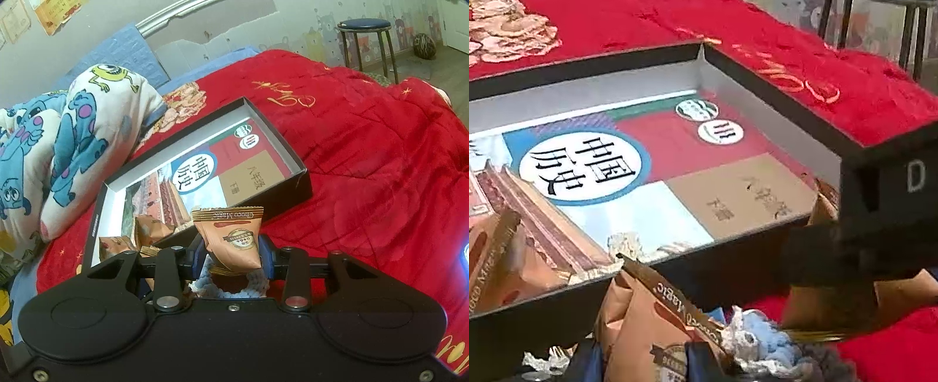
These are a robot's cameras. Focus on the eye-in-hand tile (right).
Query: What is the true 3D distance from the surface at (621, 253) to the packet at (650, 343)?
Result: distance from the surface at (621, 253) to the packet at (650, 343) is roughly 12.5 cm
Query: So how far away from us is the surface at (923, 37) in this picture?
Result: The distance from the camera to the surface at (923, 37) is 133.3 cm.
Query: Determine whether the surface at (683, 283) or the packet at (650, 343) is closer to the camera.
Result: Of the surface at (683, 283) and the packet at (650, 343), the camera is closer to the packet at (650, 343).
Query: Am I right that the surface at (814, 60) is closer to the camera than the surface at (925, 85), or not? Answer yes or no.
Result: Yes.
